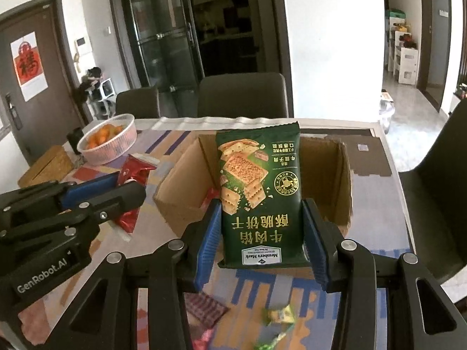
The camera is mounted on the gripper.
The distance between the lens and the dark red snack packet at (136, 169) is 134 mm.
From the camera's viewpoint, the farther of the cardboard box at (179, 196) and the pink basket at (111, 150) is the pink basket.
To fit around the green snack bag at (259, 164), the fingers should spread 42 mm.
The vector from the pink basket at (111, 150) to the cardboard box at (179, 196) has a length of 475 mm.
